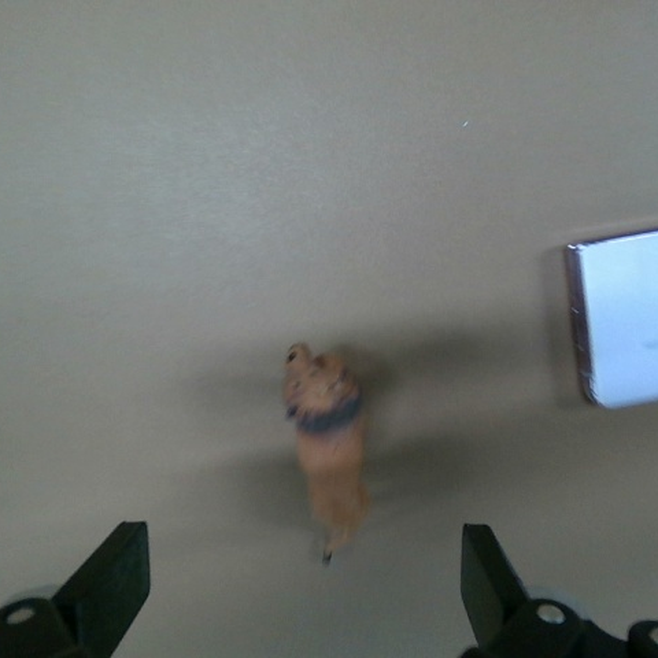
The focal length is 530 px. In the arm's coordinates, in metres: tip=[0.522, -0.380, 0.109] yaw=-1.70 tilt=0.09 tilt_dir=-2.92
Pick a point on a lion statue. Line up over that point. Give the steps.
Lion statue: pixel (329, 447)
Spot straight below the gripper: (311, 453)
Offset right in the image ≈ 0.008 m
Offset up in the image ≈ 0.003 m
Image right, in the arm's axes = (cos(yaw), sin(yaw)) = (cos(-1.70), sin(-1.70)) = (-0.129, -0.992)
Image up, in the arm's axes = (-sin(yaw), cos(yaw)) = (0.992, -0.129)
Move = offset right × image right + offset up × image up = 0.008 × (-0.129, -0.992) + 0.003 × (0.992, -0.129) = (0.002, -0.008) m
Target = tip + move = (0.522, -0.380) + (0.002, -0.008) = (0.524, -0.388) m
Distance to move = √(0.002² + (-0.008)²) = 0.008 m
Already lined up (within 0.02 m)? 0.008 < 0.02, so yes
